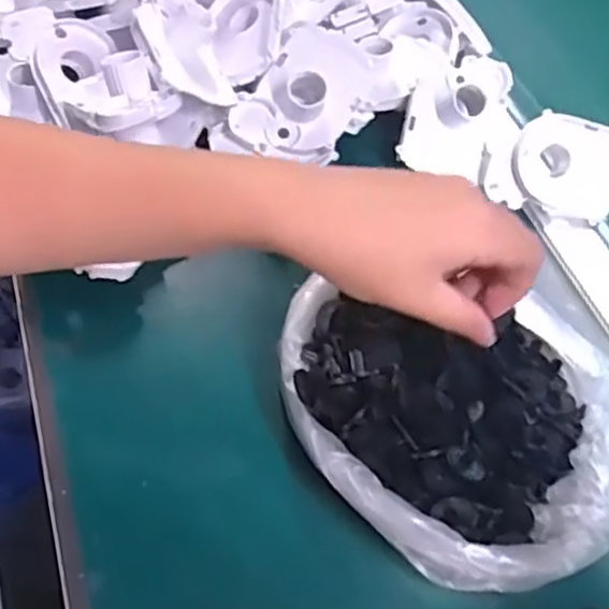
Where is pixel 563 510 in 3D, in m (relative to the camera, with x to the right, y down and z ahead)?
(0.129, 0.103, 0.371)

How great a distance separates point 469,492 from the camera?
0.363 metres

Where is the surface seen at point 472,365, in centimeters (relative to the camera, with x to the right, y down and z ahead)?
(8.9, 3.2, 38.9)

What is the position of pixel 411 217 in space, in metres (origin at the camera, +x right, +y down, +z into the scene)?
(0.045, -0.037, 0.305)

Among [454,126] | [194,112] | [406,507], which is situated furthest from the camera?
[454,126]

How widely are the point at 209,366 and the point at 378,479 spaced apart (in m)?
0.125

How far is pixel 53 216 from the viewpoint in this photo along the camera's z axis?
29.7 cm

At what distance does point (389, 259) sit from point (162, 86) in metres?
0.205

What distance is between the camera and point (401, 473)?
361 mm

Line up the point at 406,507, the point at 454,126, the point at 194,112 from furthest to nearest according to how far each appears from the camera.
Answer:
the point at 454,126 > the point at 194,112 > the point at 406,507

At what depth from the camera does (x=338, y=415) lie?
367mm

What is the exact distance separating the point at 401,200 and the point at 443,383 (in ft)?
0.381

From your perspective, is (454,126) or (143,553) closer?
(143,553)

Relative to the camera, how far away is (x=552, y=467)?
0.384 m

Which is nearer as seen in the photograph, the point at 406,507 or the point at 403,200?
the point at 403,200

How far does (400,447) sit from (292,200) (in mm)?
145

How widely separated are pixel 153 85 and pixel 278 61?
0.296 ft

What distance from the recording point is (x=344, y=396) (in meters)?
0.367

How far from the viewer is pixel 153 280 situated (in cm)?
43.8

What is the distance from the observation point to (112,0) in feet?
1.671

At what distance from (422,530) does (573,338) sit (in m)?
0.148

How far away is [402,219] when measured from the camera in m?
0.304

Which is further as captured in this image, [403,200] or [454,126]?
[454,126]
